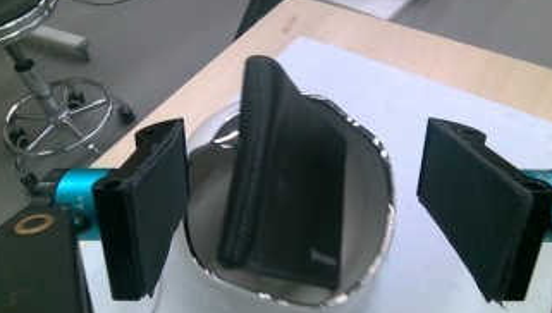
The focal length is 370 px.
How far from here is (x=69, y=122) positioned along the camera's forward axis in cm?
107.2

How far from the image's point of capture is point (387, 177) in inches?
8.81

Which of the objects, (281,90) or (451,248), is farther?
(451,248)

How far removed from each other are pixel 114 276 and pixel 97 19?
5.809ft

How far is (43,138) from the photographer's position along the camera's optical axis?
112.7cm

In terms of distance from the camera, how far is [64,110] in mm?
1080

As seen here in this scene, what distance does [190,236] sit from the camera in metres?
0.182

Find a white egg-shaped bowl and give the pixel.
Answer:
(375, 227)

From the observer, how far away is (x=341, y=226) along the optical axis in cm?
21.6

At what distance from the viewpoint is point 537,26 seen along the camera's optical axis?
1.522 meters

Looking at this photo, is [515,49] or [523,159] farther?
[515,49]

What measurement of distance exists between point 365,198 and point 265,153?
8.9 cm

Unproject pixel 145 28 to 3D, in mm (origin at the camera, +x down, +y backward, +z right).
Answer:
(-534, -1517, -544)

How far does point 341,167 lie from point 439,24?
5.122 feet

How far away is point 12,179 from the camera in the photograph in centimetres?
107.0

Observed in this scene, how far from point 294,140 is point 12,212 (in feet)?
3.627

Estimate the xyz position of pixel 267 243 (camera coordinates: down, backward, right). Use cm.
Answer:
(3.7, -16.2, -0.4)

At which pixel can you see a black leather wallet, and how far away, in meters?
[286,184], 0.179 meters
